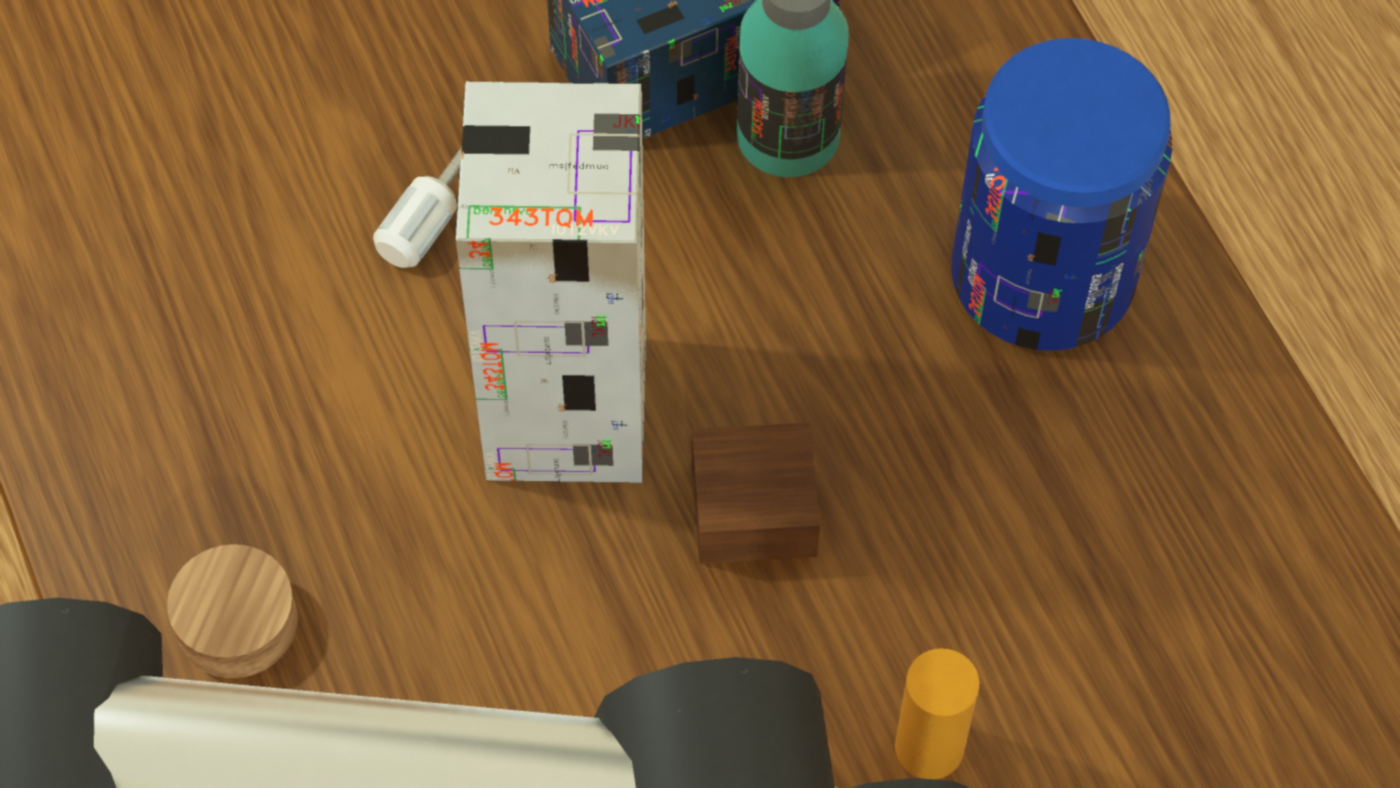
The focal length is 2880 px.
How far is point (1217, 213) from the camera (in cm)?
235.9
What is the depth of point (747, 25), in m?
1.267
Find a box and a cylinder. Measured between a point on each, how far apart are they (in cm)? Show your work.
Box: pixel (555, 277), depth ≈ 110.3 cm
Cylinder: pixel (936, 713), depth ≈ 113.0 cm
Difference across the image ≈ 22.5 cm
Depth difference = 113.0 − 110.3 = 2.7 cm
Distance = √(difference across the image² + depth difference²) = √(22.5² + 2.7²) = 22.7 cm
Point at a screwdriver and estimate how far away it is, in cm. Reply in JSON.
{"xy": [418, 217], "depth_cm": 129.1}
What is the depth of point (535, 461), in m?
1.238
